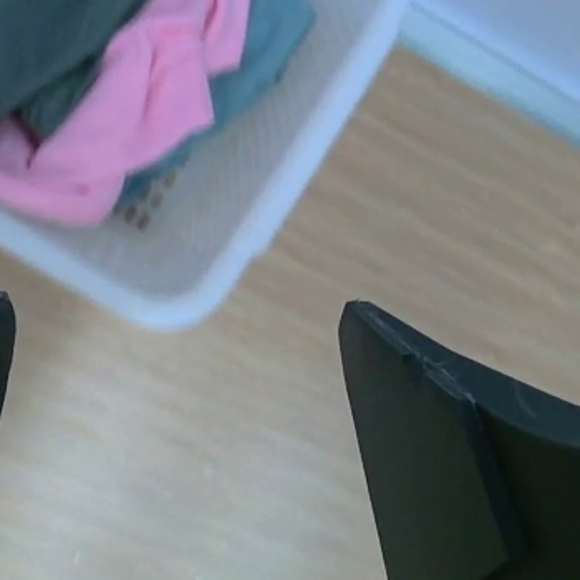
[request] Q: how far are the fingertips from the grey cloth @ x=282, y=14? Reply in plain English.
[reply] Measured at the fingertips, my distance to the grey cloth @ x=282, y=14 is 28.4 centimetres.
